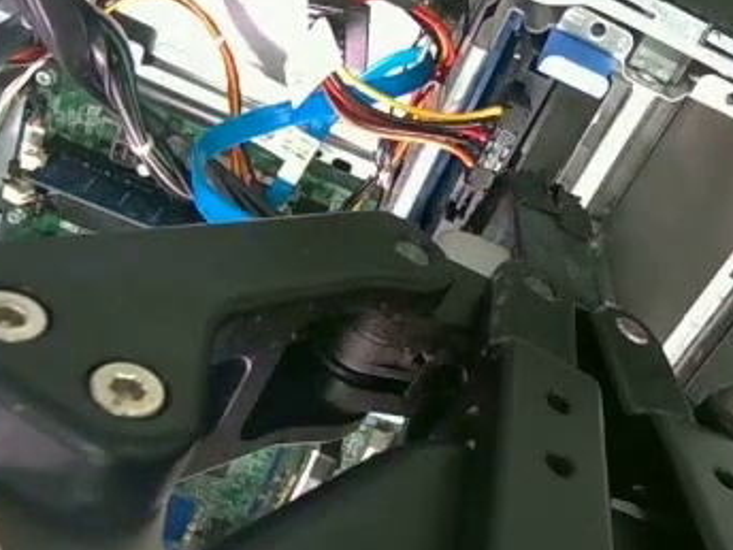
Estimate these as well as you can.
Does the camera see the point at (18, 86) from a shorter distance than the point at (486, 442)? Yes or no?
No.
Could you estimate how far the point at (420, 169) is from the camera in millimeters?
221 millimetres.
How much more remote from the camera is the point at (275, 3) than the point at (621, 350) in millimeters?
232 millimetres.
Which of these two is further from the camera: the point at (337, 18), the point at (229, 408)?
The point at (337, 18).
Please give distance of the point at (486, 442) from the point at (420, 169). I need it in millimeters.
144 millimetres.
